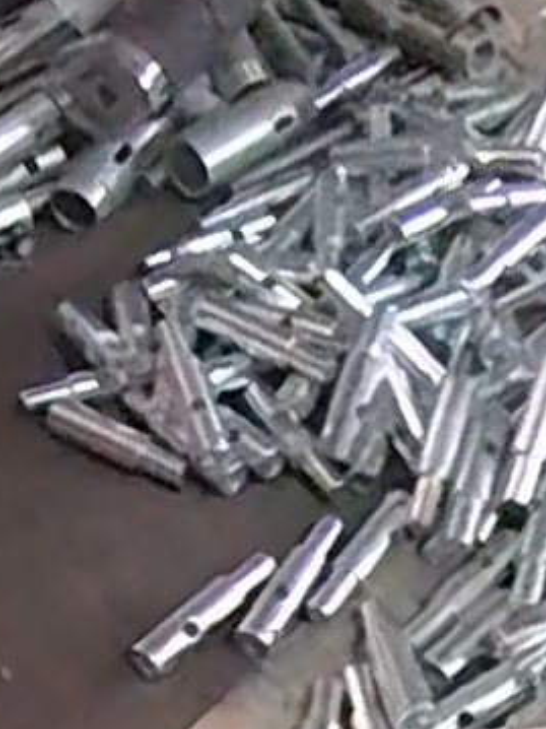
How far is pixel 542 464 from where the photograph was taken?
1.420ft

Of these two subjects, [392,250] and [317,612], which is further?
[392,250]

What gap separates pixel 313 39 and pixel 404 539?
0.24 m

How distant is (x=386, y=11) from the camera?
59.5cm

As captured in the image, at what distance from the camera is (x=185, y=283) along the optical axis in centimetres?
50.4

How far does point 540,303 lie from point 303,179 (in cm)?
10.4

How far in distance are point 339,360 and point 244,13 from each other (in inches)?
6.88

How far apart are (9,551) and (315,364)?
0.11 metres

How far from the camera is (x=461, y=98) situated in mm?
555

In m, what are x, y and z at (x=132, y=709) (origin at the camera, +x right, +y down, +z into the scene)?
(-0.039, 0.096, 0.397)

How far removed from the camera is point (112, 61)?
20.78 inches

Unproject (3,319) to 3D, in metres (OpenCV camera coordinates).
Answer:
(-0.096, -0.016, 0.510)

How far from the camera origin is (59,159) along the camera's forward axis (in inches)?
21.40

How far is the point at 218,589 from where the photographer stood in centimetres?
41.7

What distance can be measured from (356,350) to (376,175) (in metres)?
0.11

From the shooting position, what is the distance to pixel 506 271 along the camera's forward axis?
0.50 m

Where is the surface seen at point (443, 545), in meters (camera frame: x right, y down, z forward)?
(0.051, 0.054, 0.427)

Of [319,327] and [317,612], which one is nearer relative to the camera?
[317,612]

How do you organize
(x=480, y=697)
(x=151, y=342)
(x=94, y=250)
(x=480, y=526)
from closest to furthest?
(x=480, y=697) → (x=480, y=526) → (x=151, y=342) → (x=94, y=250)

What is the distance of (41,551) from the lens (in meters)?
0.44

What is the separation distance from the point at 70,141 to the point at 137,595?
199mm

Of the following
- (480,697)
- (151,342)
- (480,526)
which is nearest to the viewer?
(480,697)

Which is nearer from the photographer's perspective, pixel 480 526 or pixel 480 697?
pixel 480 697
